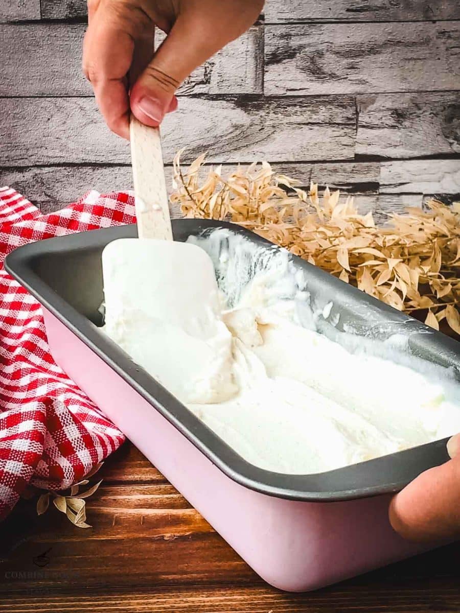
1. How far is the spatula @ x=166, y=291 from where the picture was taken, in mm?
It's 592 mm away.
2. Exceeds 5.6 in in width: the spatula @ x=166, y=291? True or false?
false
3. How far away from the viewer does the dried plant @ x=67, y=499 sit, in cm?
The depth is 52 cm.
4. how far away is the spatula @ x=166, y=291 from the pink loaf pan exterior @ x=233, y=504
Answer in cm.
Roughly 16 cm in a straight line.
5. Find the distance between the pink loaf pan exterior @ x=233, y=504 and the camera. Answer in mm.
It's 472 mm away.
